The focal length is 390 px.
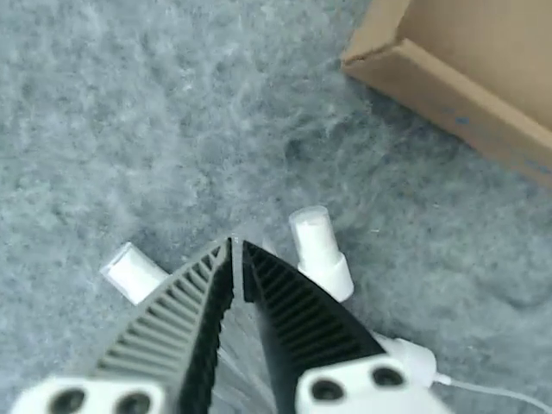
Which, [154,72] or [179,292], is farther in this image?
[154,72]

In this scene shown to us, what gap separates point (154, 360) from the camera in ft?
0.273

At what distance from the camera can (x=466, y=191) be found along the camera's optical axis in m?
0.192

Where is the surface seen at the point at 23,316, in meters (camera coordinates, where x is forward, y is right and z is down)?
(0.183, -0.118, 0.050)

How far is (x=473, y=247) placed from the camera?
0.199 meters

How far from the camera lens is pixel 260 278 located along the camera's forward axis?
11.5cm

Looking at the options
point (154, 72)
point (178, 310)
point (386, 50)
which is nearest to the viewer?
point (178, 310)

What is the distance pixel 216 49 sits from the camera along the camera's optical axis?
16.7cm

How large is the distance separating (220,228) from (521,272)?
0.515ft

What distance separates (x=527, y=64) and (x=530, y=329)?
0.450 ft

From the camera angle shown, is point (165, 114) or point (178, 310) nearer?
point (178, 310)

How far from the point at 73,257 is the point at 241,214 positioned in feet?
0.260

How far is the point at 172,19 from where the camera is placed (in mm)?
164

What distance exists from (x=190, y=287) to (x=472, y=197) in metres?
0.151

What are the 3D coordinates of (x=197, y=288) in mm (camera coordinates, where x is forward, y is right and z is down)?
(109, -22, 22)

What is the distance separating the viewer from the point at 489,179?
7.56 inches

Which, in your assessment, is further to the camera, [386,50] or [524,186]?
[524,186]

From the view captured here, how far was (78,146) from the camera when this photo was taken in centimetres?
17.0

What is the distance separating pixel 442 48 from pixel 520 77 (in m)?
0.041

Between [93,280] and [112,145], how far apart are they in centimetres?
6.4

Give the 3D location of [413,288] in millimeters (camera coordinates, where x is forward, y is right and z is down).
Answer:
(201, 71, 41)

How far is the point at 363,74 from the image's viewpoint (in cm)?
16.5

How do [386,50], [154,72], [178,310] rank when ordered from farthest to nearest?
1. [154,72]
2. [386,50]
3. [178,310]
